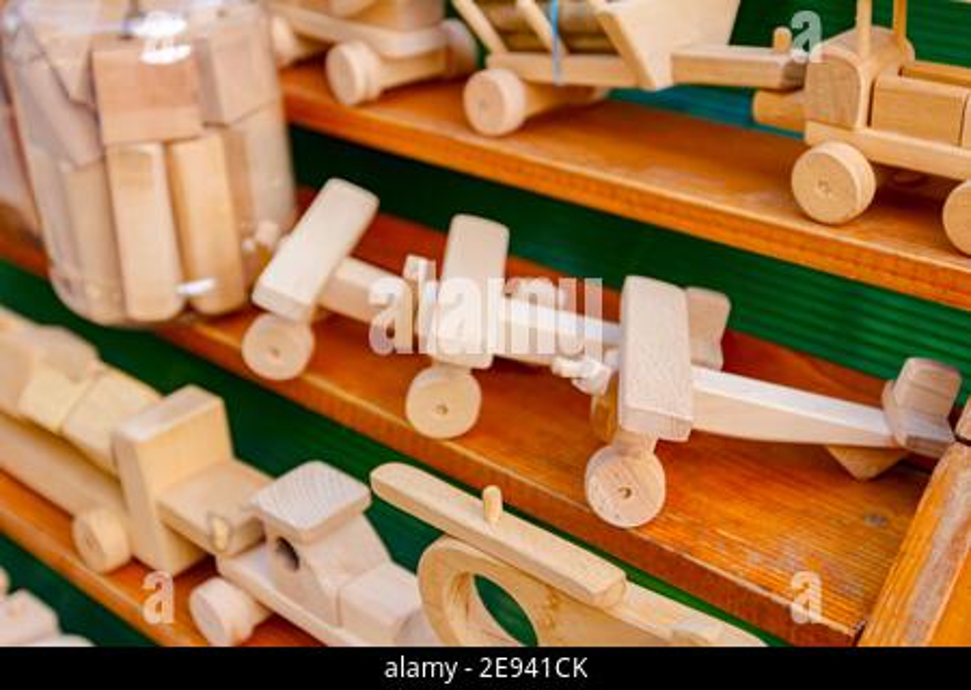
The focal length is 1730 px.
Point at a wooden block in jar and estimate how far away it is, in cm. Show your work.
Pixel: (208, 223)
Edges: (193, 139), (223, 311)
Apparent span = sqrt((223 - 193)^2 + (311 - 139)^2) = 175 px
Actual span: about 8.0 cm
Distance from the camera = focal length * actual span / apparent span = 1730 * 8.0 / 175 = 79.1 cm
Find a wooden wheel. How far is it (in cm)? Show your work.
Pixel: (833, 184)
Edges: (792, 173), (874, 192)
Apparent span = sqrt((874 - 792)^2 + (192 - 173)^2) = 84 px
Actual span: about 3.2 cm
Distance from the camera = focal length * actual span / apparent span = 1730 * 3.2 / 84 = 65.9 cm
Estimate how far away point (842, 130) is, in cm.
66.2
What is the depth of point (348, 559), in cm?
78.6
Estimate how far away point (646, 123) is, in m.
0.791
